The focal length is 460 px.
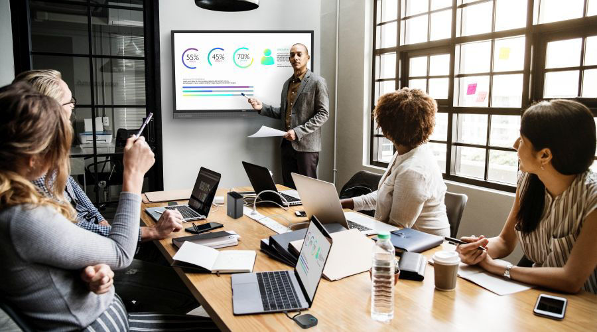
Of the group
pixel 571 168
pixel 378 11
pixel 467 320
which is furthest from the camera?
pixel 378 11

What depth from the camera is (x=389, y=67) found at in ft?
15.3

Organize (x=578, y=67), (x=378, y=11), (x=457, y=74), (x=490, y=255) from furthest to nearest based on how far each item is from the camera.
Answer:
1. (x=378, y=11)
2. (x=457, y=74)
3. (x=578, y=67)
4. (x=490, y=255)

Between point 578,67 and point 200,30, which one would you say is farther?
point 200,30

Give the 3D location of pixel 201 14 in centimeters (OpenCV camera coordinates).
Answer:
(-102, -160, 487)

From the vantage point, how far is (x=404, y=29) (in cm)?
443

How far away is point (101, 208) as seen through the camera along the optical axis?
4.60m

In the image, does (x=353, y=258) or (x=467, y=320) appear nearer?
(x=467, y=320)

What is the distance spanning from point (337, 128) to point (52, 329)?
4230mm

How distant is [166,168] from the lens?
491cm

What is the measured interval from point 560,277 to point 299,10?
14.3ft

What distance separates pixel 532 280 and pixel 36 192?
1.52m

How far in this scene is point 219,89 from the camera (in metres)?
4.85

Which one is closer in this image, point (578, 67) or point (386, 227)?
point (386, 227)

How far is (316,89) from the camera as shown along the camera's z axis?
4.61 metres

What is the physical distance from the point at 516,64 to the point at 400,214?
1942 millimetres

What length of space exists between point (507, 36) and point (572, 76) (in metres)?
0.57

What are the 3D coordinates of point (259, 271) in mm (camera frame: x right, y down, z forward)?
(-143, 386, 1690)

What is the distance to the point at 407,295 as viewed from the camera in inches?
57.9

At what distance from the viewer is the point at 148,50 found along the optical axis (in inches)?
186

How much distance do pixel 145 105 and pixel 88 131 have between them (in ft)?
2.01

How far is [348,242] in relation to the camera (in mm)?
1826

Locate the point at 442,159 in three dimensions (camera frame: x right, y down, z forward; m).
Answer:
(1.29, -0.06, 4.12)
